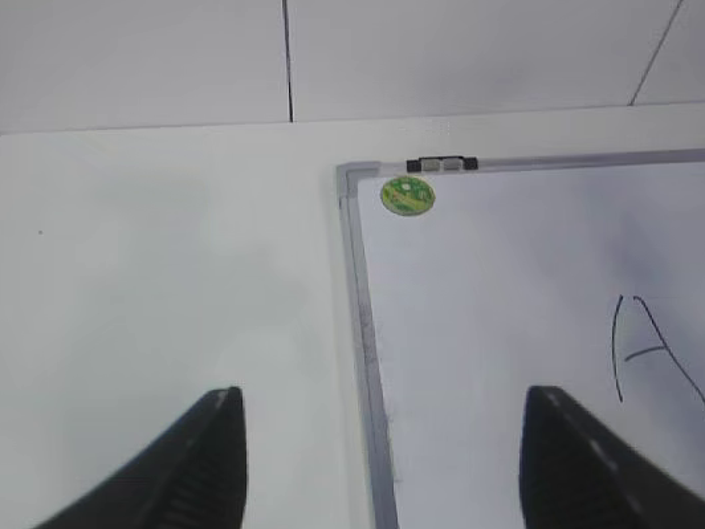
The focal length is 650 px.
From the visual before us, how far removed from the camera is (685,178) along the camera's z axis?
0.663 meters

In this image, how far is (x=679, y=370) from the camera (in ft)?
1.758

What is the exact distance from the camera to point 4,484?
0.482 m

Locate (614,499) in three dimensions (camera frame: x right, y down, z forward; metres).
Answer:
(0.032, 0.029, 0.080)

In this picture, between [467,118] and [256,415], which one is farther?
[467,118]

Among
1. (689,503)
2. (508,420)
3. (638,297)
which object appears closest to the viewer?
(689,503)

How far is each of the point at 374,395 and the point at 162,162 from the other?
0.338 m

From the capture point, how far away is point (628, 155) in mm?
682

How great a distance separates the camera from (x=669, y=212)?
0.635 metres

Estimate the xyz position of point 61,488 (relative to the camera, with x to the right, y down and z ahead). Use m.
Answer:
(-0.209, 0.161, 0.482)

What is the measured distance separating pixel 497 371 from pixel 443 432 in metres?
0.071

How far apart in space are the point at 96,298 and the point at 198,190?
0.482ft

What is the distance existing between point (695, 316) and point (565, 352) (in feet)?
0.416

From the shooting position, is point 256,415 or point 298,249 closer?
point 256,415

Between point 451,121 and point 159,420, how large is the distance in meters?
0.437

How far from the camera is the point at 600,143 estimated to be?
70.7 centimetres

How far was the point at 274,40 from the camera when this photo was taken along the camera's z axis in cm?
63.0

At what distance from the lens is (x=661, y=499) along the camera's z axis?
0.080 m

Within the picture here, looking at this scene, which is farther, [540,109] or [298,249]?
[540,109]

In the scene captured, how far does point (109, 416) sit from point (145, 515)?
1.557 feet

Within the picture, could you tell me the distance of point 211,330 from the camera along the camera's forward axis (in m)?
0.561

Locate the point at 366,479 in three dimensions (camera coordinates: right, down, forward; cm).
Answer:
(1.1, 16.0, 48.8)

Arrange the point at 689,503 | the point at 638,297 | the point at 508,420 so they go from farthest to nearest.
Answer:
the point at 638,297
the point at 508,420
the point at 689,503
